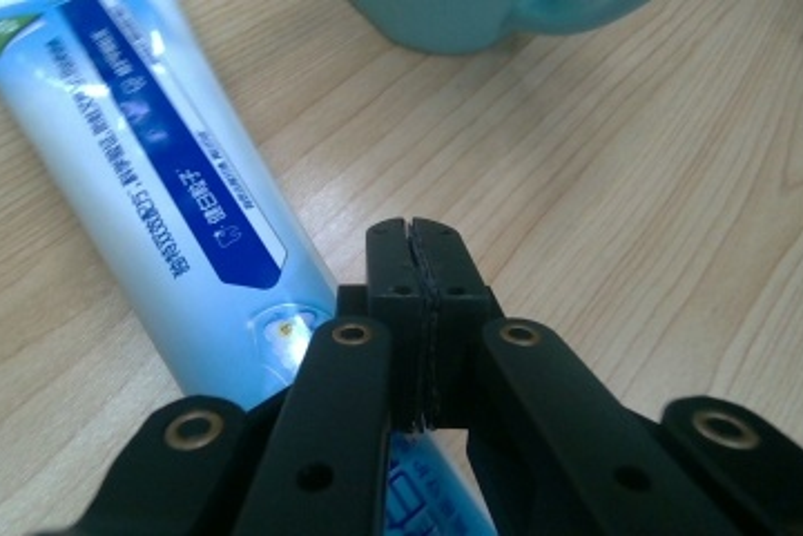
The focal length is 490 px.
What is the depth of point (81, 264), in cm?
12.0
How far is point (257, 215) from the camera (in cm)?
10.7
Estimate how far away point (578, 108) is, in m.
0.166
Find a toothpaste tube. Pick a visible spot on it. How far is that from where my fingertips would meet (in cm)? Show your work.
Where the fingertips would meet: at (420, 276), depth ≈ 11.2 cm
Toothpaste tube: at (146, 190), depth ≈ 10.2 cm
Ahead = object depth - fingertip depth = 10.2 - 11.2 = -1.0 cm
Right of the fingertips ≈ -5.9 cm
Down from the fingertips ≈ -1.8 cm
Total distance = √(ahead² + right² + down²) = √((-1.0)² + (-5.9)² + (-1.8)²) = 6.2 cm
